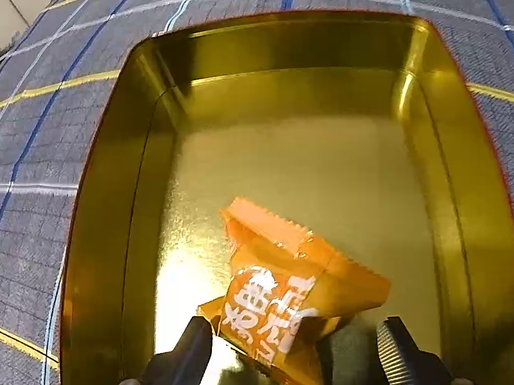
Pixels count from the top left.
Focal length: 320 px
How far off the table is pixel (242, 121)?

0.000m

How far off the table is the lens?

0.149m

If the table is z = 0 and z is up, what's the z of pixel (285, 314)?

0.047m

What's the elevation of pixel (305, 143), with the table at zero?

0.000m

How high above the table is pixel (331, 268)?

0.043m

